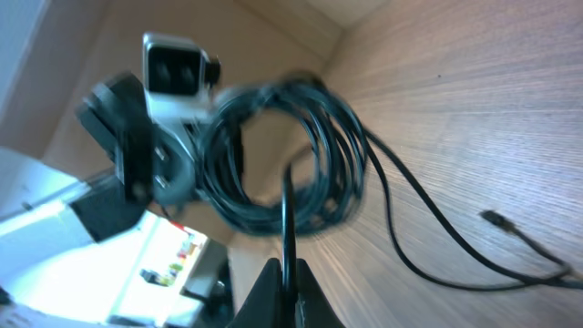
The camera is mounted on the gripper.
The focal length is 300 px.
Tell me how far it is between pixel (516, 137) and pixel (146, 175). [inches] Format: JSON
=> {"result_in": 12.8}
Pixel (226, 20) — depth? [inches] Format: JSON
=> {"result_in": 33.5}
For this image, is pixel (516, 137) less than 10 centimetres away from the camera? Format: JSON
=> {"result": false}
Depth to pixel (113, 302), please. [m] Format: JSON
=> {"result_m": 2.634}
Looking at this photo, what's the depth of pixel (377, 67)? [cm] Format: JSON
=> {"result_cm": 57.6}
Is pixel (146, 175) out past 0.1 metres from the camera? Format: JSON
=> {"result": true}
